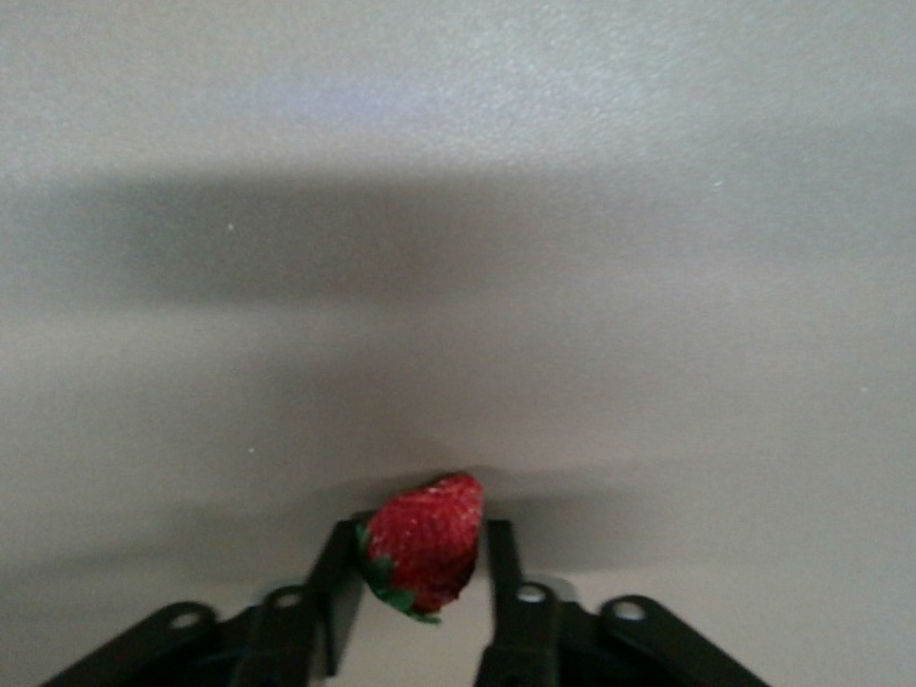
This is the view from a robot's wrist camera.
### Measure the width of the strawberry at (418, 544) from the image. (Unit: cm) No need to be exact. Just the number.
3

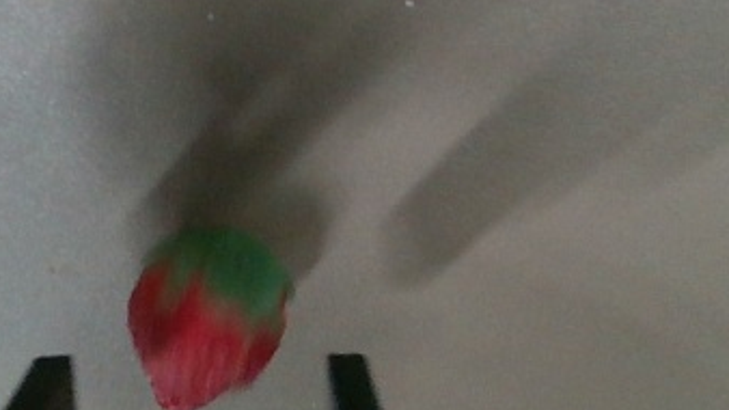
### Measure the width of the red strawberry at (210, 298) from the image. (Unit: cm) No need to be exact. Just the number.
4

